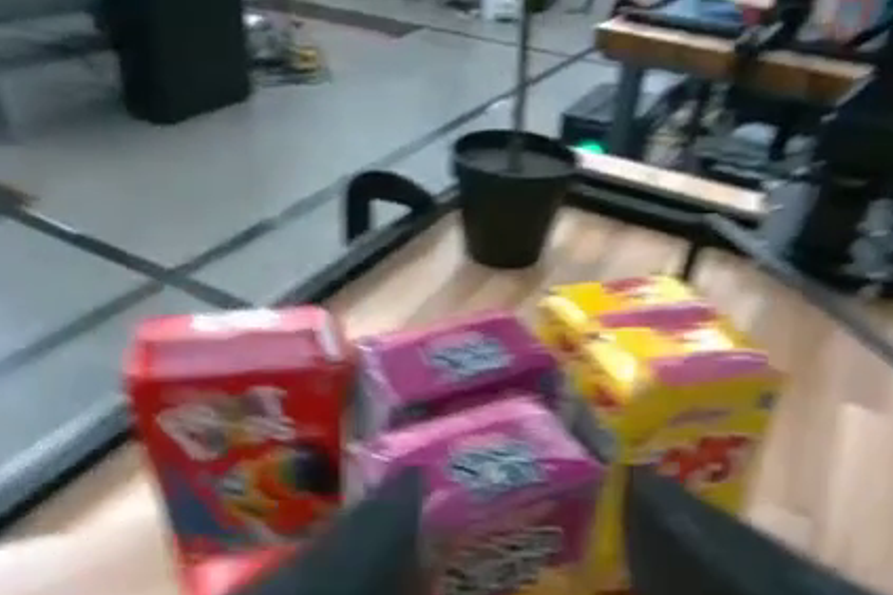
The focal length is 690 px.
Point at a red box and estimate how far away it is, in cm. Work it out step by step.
Location: (241, 372)
Edge pixels: (144, 446), (342, 402)
Size in pixels = sqrt((342 - 144)**2 + (446 - 402)**2) = 203 px
True size ~ 7.5 cm
Depth = focal length * true size / size in pixels = 690 * 7.5 / 203 = 25.5 cm
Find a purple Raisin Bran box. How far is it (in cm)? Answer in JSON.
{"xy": [514, 475], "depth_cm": 21.1}
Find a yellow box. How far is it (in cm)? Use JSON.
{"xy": [672, 382], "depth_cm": 25.0}
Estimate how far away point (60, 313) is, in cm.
201.0
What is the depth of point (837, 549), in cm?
42.4
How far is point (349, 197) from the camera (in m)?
0.721
